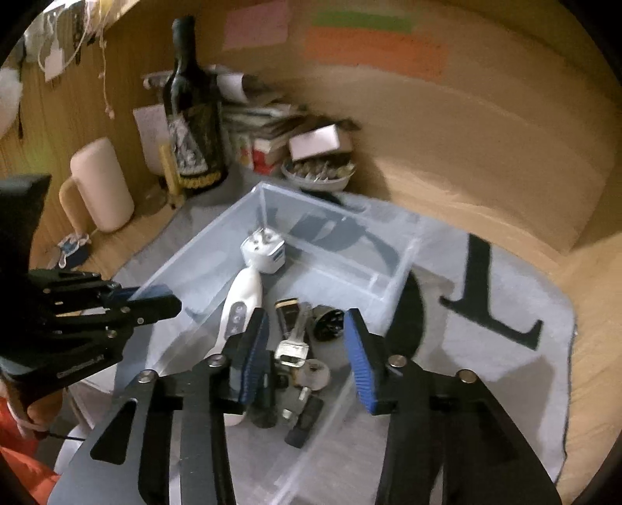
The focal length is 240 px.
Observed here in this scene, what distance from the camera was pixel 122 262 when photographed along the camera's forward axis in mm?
268

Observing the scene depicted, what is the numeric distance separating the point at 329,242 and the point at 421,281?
114 mm

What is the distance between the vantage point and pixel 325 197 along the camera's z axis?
32.3cm

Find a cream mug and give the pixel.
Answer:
(97, 187)

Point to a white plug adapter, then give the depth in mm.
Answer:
(264, 253), 231 mm

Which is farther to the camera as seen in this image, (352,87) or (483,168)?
(352,87)

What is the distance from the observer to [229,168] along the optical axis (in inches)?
12.91

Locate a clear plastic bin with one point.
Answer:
(334, 218)

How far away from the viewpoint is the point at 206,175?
29.2cm

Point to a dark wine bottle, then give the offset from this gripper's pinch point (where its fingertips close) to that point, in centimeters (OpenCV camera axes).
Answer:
(196,117), offset (-13.3, -20.6, 10.2)

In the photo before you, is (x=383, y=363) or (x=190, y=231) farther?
(x=190, y=231)

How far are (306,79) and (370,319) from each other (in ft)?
1.173

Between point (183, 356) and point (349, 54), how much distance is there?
421 millimetres

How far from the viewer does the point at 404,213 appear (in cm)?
32.6

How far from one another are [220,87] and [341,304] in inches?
12.15

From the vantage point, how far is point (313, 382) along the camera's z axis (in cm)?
16.4

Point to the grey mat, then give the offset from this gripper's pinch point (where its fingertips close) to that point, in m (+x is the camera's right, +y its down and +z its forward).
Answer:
(484,333), offset (0.193, 0.046, 0.069)

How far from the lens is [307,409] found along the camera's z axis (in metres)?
0.153

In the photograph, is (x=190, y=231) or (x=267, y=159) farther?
(x=267, y=159)

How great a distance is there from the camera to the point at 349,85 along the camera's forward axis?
0.283m

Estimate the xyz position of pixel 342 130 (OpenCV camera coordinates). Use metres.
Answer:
(0.051, -0.182, 0.307)

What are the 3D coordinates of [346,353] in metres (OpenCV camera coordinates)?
(0.035, 0.082, 0.194)
